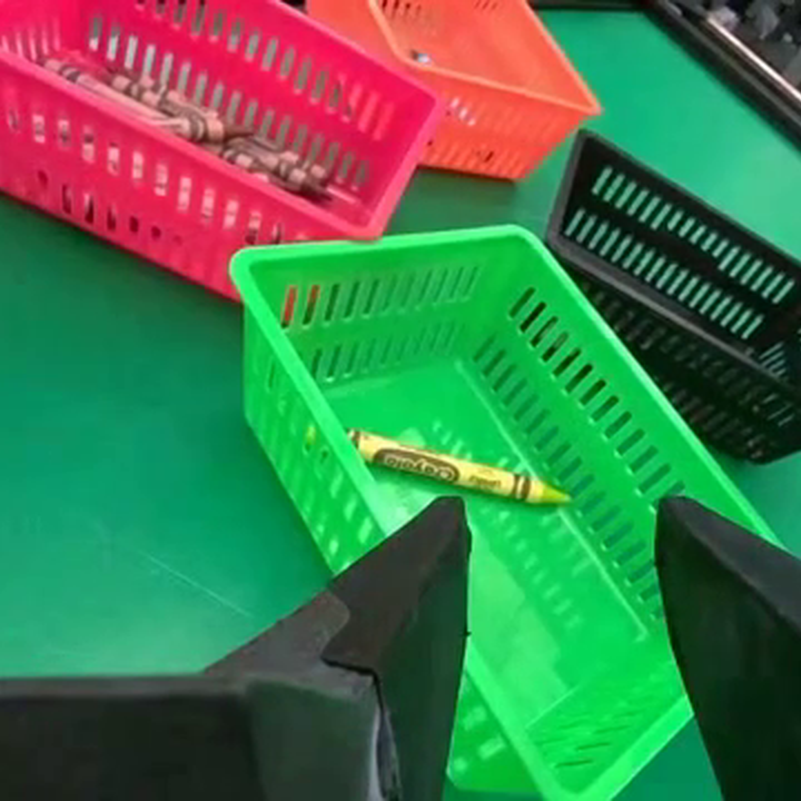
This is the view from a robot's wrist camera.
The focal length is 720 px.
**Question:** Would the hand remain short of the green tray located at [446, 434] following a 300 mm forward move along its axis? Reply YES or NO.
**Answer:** NO

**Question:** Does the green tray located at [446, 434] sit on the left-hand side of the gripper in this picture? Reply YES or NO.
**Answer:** YES

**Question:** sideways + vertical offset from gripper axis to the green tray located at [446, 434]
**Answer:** left: 28 mm / down: 45 mm

